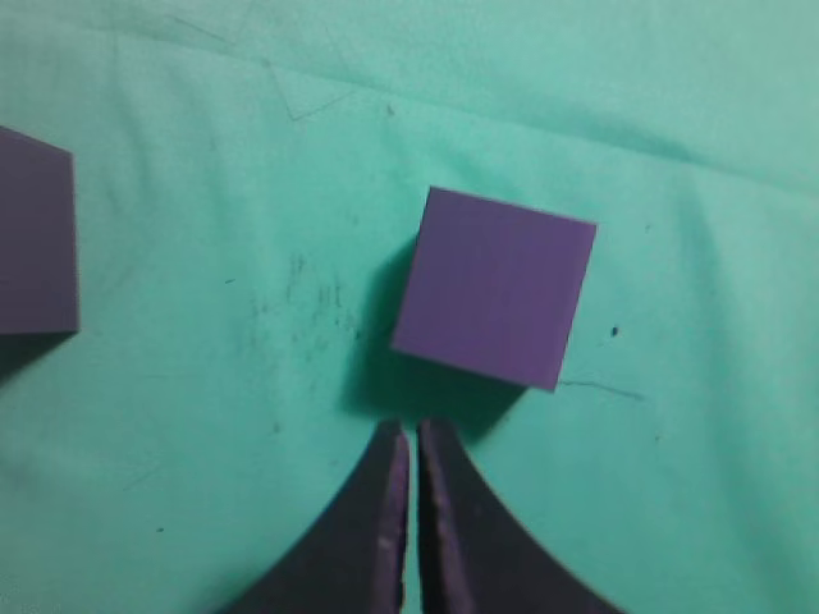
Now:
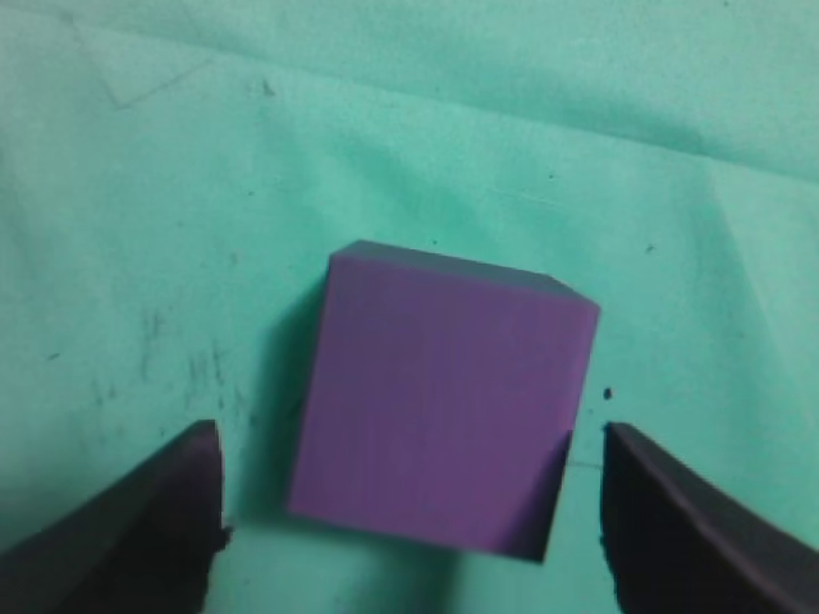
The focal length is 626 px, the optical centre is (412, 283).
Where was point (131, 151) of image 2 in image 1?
[297, 147]
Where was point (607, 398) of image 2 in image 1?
[614, 334]
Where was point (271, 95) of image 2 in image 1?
[392, 114]
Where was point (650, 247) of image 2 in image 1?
[649, 225]
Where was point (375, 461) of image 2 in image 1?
[447, 318]
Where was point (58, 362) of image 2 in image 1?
[232, 285]
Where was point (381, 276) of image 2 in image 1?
[459, 202]
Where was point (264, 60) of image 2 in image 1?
[388, 92]
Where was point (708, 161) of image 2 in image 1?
[691, 167]
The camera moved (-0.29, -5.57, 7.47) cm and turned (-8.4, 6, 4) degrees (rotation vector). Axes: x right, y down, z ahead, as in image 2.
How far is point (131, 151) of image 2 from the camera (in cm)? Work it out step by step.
Match in image 1: (297, 147)
Lens distortion: small
With the camera's turn undone = (297, 147) rotated by (8.4, -6, -4) degrees = (208, 53)
Parallax in y = 53 − 151 = -98 px
Pixels from centre = 53 − 283 = -230 px
Depth = (focal length × move down − pixels from centre × move ahead) ÷ parallax = (626 × (-5.57) − (-230) × 7.47) ÷ (-98) = (-3486.82 − (-1718.1)) ÷ (-98) = -1768.72 ÷ (-98) = 18.0 cm
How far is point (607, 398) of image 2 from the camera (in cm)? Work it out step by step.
Match in image 1: (614, 334)
Lens distortion: small
With the camera's turn undone = (614, 334) rotated by (8.4, -6, -4) degrees = (544, 230)
Parallax in y = 230 − 398 = -168 px
Pixels from centre = 230 − 283 = -53 px
Depth = (focal length × move down − pixels from centre × move ahead) ÷ parallax = (626 × (-5.57) − (-53) × 7.47) ÷ (-168) = (-3486.82 − (-395.91)) ÷ (-168) = -3090.91 ÷ (-168) = 18.4 cm
